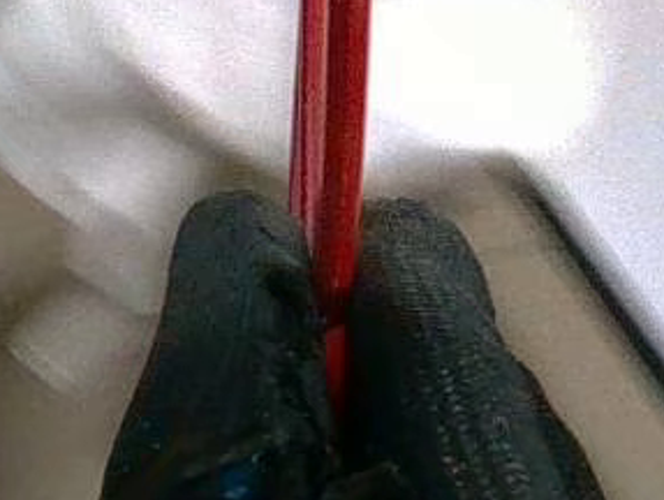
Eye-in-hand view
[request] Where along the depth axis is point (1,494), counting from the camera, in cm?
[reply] 86.6 cm
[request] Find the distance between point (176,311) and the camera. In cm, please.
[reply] 7.1 cm
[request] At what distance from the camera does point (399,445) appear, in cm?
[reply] 6.4 cm
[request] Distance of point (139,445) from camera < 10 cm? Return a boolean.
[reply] True
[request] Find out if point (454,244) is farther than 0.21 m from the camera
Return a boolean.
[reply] False
